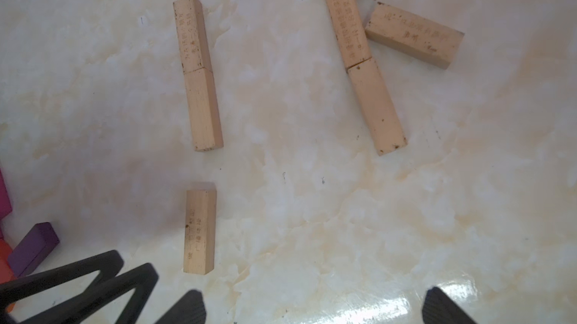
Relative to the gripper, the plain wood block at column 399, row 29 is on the right.
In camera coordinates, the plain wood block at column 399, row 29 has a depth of 0.214 m.
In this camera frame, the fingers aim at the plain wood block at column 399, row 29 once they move up.
